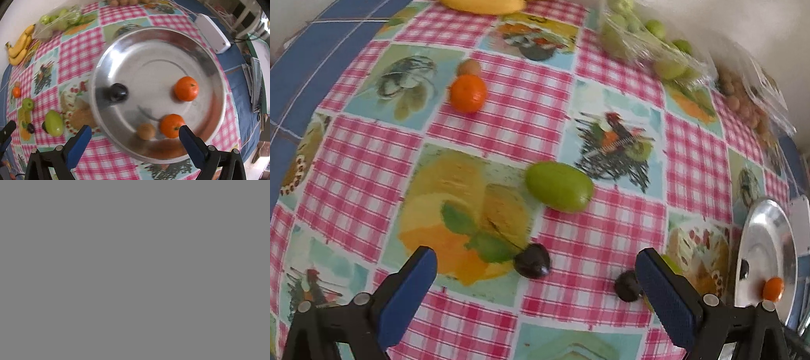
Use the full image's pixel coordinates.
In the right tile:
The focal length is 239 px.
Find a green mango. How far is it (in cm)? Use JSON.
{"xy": [559, 186], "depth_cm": 17.4}
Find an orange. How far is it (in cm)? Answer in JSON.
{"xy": [468, 93], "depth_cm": 19.5}
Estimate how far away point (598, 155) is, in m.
0.224
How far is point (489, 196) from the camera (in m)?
0.194
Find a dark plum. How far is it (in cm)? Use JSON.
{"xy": [532, 266], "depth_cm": 16.4}
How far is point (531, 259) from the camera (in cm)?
16.5
